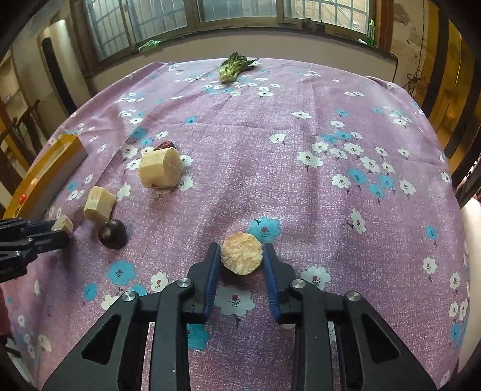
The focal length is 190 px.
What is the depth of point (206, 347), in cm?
9.1
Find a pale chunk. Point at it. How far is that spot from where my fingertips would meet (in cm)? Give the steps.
Where the fingertips would meet: at (240, 251), depth ≈ 12.9 cm
Pale chunk: at (241, 251), depth ≈ 11.8 cm
Forward = object depth − fingertip depth = 11.8 − 12.9 = -1.1 cm
Right of the fingertips ≈ 0.0 cm
Down from the fingertips ≈ -0.3 cm
Straight-line distance = √(forward² + right² + down²) = √((-1.1)² + 0.0² + (-0.3)²) = 1.1 cm
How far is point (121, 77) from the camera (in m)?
1.180
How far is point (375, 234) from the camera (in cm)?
12.3
